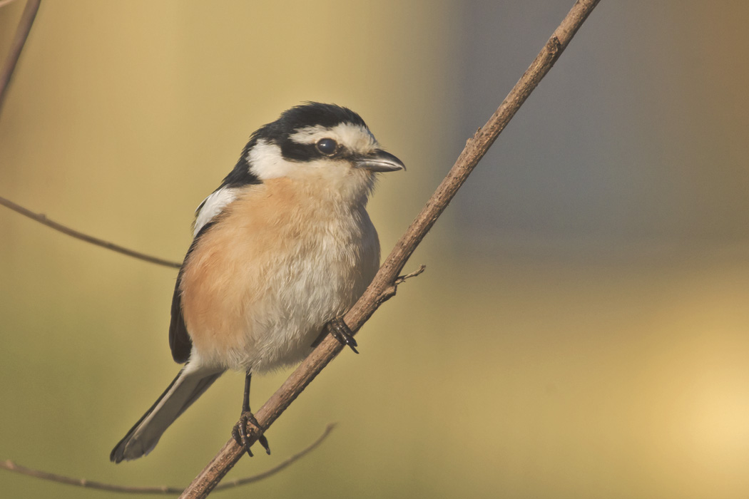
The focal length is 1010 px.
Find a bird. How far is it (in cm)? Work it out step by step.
Position in the image: (271, 260)
Edges: (136, 458), (355, 114)
Span in pixels = √((355 - 136)² + (458 - 114)²) = 408 px
Real span ≈ 13.5 cm
Distance from the camera = focal length · real span / span in pixels = 1010 · 13.5 / 408 = 33.4 cm
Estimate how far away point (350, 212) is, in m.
0.333
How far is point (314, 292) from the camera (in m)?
0.325
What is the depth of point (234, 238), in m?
0.333
